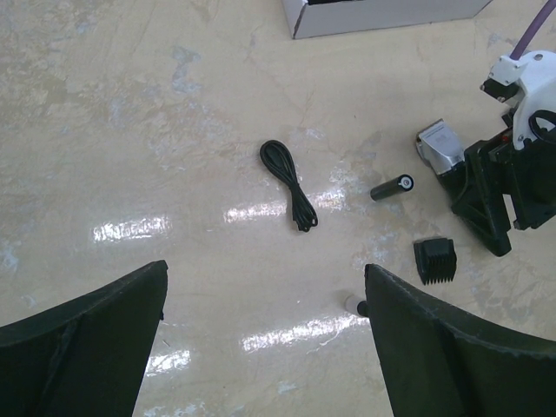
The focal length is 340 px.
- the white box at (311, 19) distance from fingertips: 0.343 m
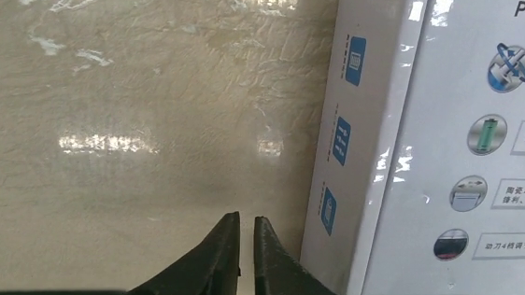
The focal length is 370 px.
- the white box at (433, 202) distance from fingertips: 0.071 m
